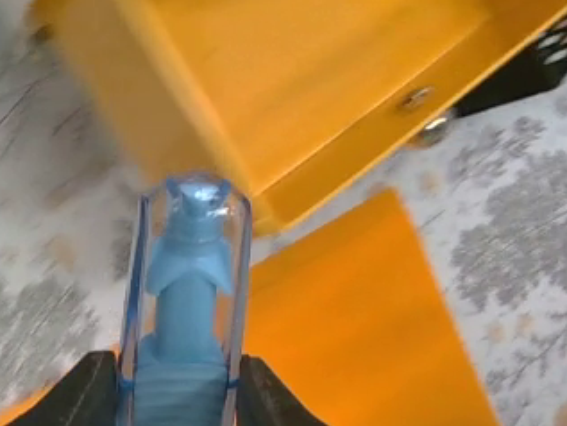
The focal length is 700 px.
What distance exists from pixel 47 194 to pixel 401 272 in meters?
0.233

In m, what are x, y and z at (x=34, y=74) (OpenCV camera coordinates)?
(-0.127, -0.071, 0.353)

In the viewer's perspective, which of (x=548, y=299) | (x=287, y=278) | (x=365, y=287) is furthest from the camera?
(x=548, y=299)

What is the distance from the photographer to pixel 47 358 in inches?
13.32

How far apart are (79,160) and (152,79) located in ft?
0.526

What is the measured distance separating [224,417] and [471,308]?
1.273ft

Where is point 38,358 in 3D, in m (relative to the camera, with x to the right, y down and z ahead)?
(-0.123, 0.073, 0.335)

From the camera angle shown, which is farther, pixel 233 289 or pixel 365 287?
pixel 365 287

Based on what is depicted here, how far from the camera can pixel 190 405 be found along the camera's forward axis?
0.133 m

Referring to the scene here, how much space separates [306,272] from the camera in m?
0.426

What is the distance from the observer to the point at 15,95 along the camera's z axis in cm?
34.6

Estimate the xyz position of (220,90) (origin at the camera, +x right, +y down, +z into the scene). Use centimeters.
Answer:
(-2.6, -5.0, 29.3)

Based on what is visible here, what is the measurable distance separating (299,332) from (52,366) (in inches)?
5.81

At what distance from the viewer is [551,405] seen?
20.98 inches

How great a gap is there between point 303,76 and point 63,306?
16.3 centimetres

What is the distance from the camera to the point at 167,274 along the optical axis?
12.7cm

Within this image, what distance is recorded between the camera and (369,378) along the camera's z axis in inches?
17.26

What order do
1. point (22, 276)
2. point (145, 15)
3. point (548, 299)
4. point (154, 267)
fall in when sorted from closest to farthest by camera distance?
point (154, 267), point (145, 15), point (22, 276), point (548, 299)

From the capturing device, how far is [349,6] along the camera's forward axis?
33.5 cm

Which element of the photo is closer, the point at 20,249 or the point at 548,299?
the point at 20,249

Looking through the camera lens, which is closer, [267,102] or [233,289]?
[233,289]

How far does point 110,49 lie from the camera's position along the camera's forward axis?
0.738 feet

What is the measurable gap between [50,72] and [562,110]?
0.389 meters
